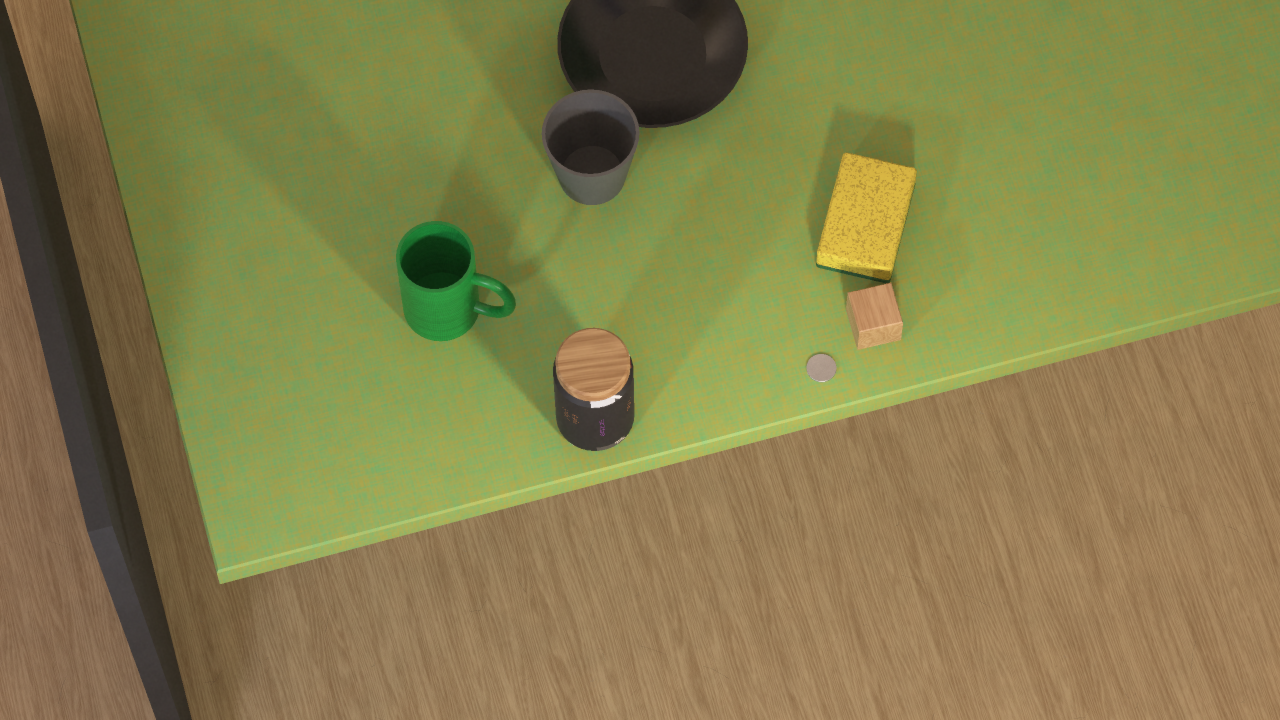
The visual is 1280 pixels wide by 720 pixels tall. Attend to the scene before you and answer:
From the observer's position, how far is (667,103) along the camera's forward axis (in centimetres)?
353.6

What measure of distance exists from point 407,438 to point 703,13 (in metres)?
0.471

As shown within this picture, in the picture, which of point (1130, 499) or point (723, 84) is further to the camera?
point (1130, 499)

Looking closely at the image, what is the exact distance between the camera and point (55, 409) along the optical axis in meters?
4.168

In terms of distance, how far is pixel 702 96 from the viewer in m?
3.531

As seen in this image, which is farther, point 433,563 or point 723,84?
point 433,563

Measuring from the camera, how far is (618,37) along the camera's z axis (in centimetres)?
356.5

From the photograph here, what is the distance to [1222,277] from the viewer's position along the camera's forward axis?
347.4 centimetres

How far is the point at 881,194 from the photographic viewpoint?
11.403 feet

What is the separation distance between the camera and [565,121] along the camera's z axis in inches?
136.98

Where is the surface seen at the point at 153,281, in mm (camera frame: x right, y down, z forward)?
(-416, -67, 3479)

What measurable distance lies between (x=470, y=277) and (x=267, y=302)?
201mm

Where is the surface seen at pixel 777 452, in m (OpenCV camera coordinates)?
(0.140, 0.094, 4.144)

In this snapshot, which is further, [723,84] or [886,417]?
[886,417]

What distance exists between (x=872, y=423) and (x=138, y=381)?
75.4 centimetres

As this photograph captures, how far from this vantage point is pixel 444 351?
345.2cm

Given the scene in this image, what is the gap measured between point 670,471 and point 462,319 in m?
0.744

